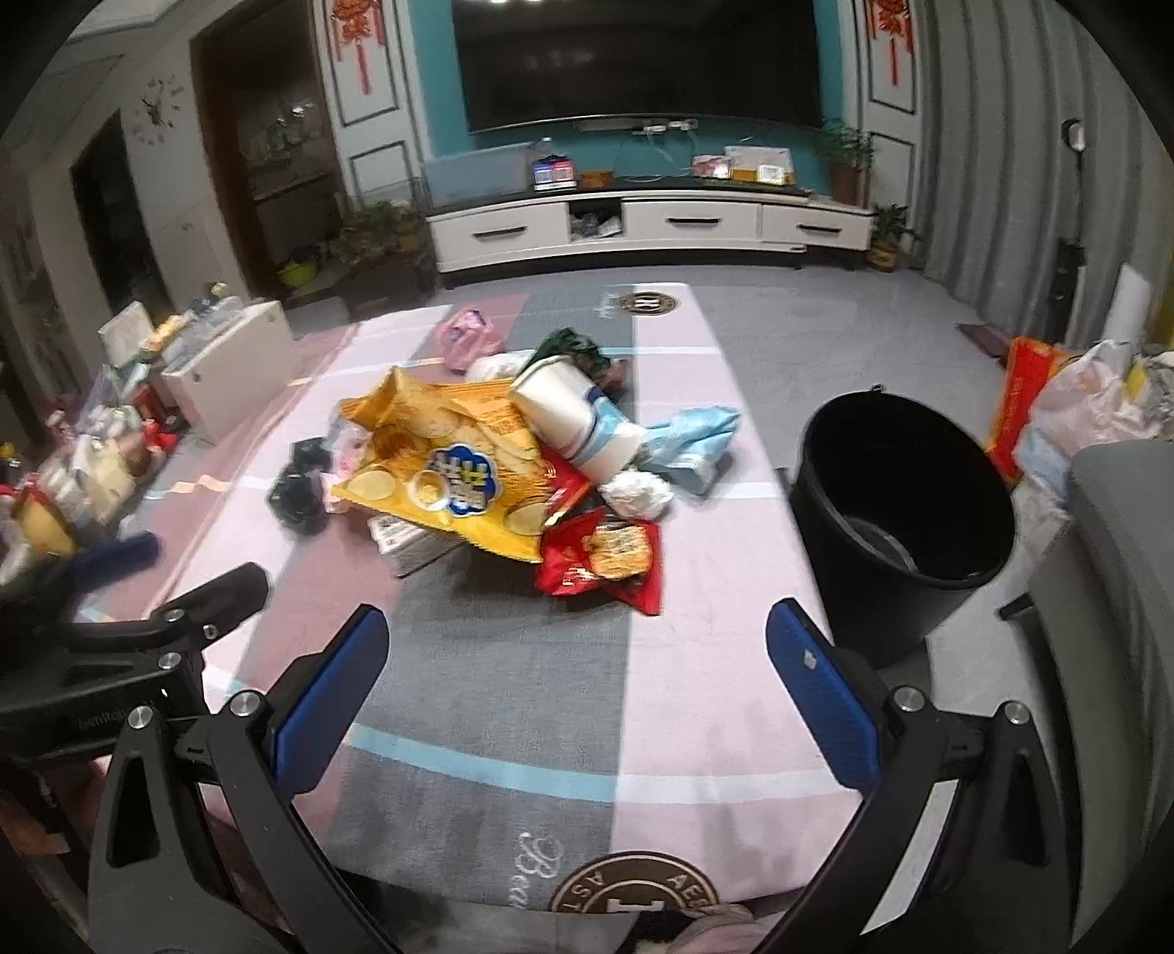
> What's the depth to the table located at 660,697?
(A) 107 mm
(B) 223 mm
(C) 467 mm
B
> Pick the nearer of the crumpled white tissue and the black bucket.
(A) the crumpled white tissue
(B) the black bucket
A
> Which is farther out, the big yellow chip bag or the pale blue wrapper located at 690,440?
(A) the pale blue wrapper
(B) the big yellow chip bag
A
> I need the width of the crumpled white tissue.
(A) 9 mm
(B) 32 mm
(C) 17 mm
B
> Along the viewing direction, how far away is the white paper cup?
(A) 159 mm
(B) 91 mm
(C) 485 mm
(D) 277 mm
D
